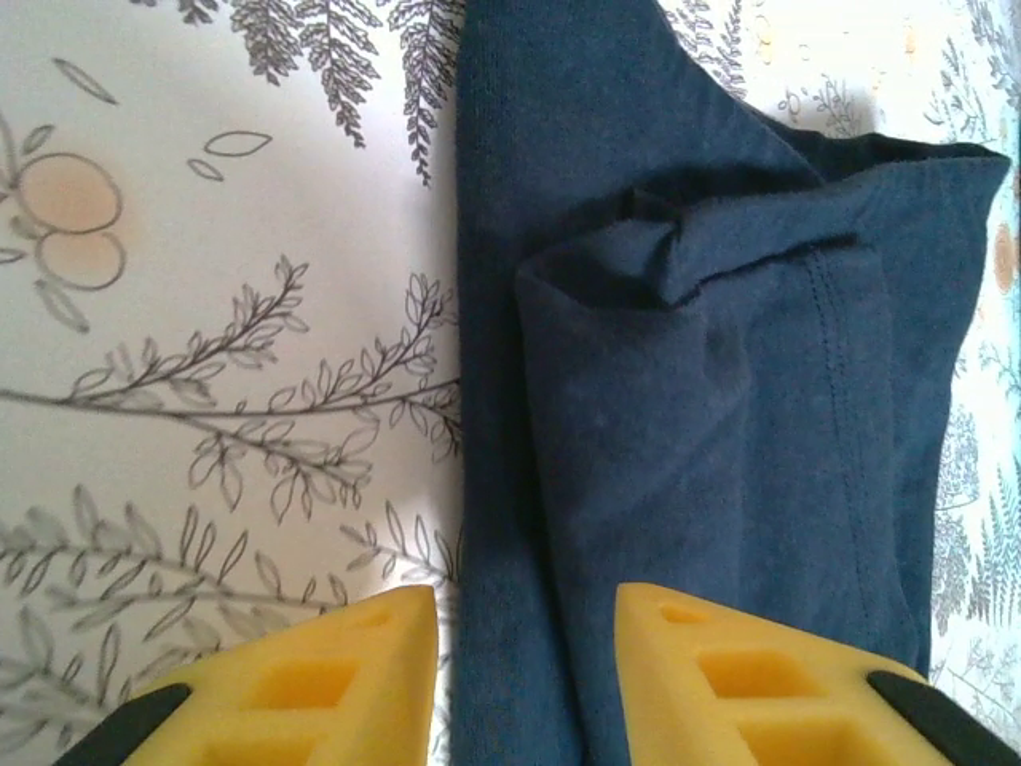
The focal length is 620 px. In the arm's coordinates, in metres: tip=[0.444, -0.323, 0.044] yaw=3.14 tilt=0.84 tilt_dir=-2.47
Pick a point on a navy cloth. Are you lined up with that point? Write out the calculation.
Navy cloth: pixel (718, 302)
Spot straight below the gripper: (460, 586)
Gap right in the picture ≈ 0.059 m
Gap up in the picture ≈ 0.053 m
Picture right, in the arm's axes = (cos(yaw), sin(yaw)) = (cos(3.14), sin(3.14)) = (-1.000, 0.002)
Picture up, in the arm's axes = (-sin(yaw), cos(yaw)) = (-0.002, -1.000)
Move = gap right × picture right + gap up × picture up = 0.059 × (-1.000, 0.002) + 0.053 × (-0.002, -1.000) = (-0.059, -0.053) m
New position = tip + move = (0.444, -0.323) + (-0.059, -0.053) = (0.385, -0.376) m
Length of the move = √((-0.059)² + (-0.053)²) = 0.079 m
Lined up (within 0.02 m)? 0.079 ≥ 0.02, so no
